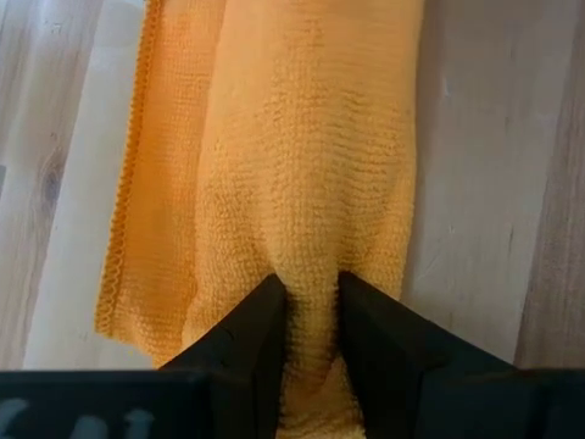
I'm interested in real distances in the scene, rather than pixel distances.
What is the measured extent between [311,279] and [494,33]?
0.078 m

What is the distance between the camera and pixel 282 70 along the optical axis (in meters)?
0.104

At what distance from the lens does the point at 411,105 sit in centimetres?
10.7

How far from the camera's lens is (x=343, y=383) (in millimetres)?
95

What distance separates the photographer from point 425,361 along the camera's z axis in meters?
0.061

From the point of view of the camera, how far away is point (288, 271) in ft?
0.320

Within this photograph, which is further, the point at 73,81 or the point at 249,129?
the point at 73,81

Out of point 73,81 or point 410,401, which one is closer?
point 410,401

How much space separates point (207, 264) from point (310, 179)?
1.53 inches

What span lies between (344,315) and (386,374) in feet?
0.080

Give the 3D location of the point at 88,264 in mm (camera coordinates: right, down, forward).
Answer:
(-80, 17, 150)

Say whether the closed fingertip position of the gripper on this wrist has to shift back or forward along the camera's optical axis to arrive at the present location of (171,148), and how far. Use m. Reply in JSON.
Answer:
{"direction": "forward", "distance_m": 0.025}

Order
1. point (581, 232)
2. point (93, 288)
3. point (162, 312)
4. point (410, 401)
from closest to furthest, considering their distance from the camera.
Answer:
1. point (410, 401)
2. point (581, 232)
3. point (162, 312)
4. point (93, 288)

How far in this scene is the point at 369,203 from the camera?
103 mm

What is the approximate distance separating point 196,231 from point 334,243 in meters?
0.045

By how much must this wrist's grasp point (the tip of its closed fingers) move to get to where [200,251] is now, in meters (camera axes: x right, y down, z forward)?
(-0.032, -0.011, 0.006)

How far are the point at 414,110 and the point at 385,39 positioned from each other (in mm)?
20

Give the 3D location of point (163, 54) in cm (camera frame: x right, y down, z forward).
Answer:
(-4.6, -5.9, 13.9)

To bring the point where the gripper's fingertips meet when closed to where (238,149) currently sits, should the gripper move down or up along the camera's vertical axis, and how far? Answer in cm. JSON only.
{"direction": "up", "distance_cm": 4.0}

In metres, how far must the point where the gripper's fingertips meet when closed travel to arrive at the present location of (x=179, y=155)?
0.065

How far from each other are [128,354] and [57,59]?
0.132 metres

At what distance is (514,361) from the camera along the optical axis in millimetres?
94

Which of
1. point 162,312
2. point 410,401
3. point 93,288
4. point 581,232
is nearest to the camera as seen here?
point 410,401

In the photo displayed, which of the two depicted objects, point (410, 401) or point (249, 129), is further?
point (249, 129)

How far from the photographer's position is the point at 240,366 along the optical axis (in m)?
0.059

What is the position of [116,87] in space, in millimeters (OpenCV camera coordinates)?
(-71, -53, 155)

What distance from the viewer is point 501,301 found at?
96mm
